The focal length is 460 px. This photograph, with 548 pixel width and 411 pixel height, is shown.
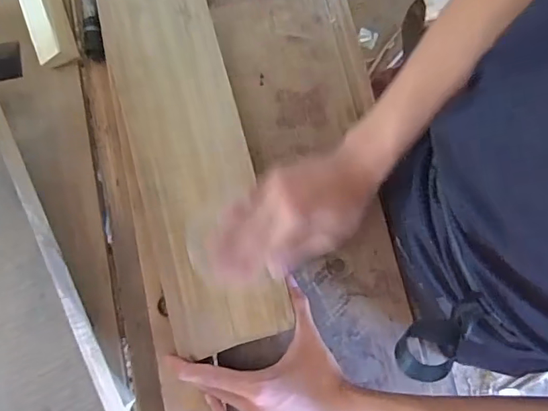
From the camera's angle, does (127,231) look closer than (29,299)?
No

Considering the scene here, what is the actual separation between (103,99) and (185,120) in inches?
4.85

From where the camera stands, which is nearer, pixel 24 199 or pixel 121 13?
pixel 24 199

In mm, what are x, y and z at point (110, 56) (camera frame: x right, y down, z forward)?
(-177, -162, 496)

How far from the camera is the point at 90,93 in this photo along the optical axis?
55.0 cm

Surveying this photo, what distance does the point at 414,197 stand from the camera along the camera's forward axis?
0.435 meters

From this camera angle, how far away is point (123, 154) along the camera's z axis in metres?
0.502

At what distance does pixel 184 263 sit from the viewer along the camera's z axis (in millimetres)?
448

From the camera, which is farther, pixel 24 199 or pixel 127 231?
pixel 127 231

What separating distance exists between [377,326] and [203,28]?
360 millimetres

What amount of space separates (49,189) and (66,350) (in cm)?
18.0

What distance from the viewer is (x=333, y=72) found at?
0.527 meters

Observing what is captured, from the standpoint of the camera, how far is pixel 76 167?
506 mm

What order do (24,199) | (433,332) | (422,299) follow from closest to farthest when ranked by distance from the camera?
(433,332)
(24,199)
(422,299)

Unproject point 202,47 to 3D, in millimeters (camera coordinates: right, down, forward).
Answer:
(-75, -167, 484)

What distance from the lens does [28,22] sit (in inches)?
19.84

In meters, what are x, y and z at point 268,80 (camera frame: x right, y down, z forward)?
(-0.006, -0.142, 0.520)

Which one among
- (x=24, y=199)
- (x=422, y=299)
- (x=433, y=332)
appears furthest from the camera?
(x=422, y=299)

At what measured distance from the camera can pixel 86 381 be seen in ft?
1.299

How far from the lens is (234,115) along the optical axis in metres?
0.474

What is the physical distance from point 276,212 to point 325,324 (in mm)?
139

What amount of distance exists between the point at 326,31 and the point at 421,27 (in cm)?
46.1

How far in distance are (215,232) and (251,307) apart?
7.9 cm
